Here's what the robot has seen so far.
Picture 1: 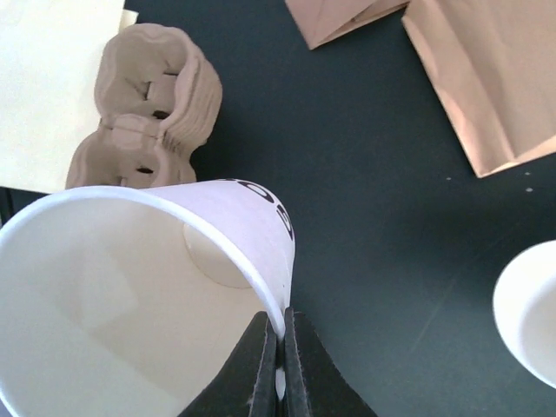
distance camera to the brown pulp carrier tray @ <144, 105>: 0.372 m
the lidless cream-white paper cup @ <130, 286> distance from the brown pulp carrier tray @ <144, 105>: 0.287 m
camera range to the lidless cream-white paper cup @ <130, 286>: 0.142 m
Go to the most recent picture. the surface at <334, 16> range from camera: 0.408 m
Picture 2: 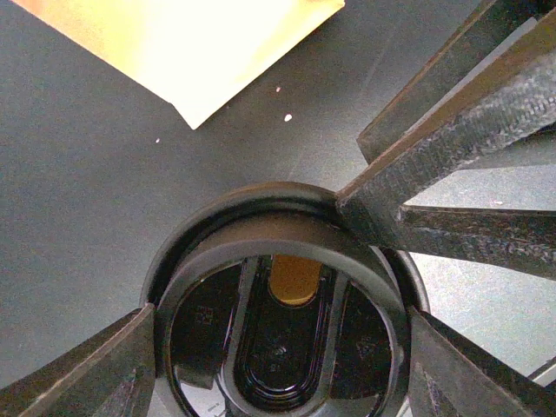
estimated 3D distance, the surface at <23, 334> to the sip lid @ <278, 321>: 0.217 m
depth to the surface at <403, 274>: 0.098 m
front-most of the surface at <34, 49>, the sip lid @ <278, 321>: the sip lid @ <278, 321>
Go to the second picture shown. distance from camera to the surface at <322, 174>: 0.205 m
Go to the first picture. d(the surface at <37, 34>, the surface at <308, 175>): 0.427 m
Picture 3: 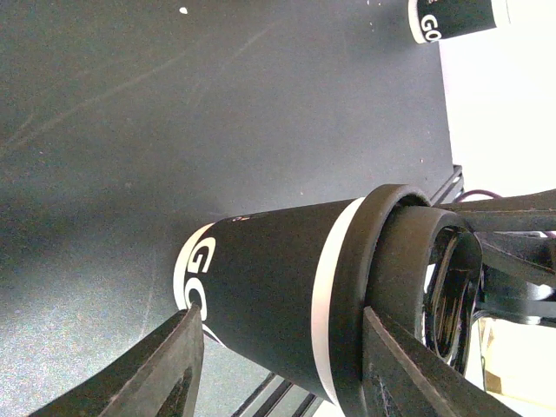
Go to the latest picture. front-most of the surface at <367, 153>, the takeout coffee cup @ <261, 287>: the takeout coffee cup @ <261, 287>
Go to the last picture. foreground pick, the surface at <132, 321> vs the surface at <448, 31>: the surface at <132, 321>
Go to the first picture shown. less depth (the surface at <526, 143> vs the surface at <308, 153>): the surface at <526, 143>
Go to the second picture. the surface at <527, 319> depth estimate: 0.212 m
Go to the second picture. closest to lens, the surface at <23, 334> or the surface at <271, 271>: the surface at <271, 271>
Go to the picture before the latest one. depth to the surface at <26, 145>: 0.207 m
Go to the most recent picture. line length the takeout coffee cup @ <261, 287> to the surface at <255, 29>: 0.175 m
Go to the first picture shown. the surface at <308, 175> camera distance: 0.398 m
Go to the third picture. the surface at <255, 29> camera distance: 0.218 m
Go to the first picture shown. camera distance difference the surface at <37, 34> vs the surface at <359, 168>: 0.077 m
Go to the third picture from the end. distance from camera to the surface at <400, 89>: 0.396 m
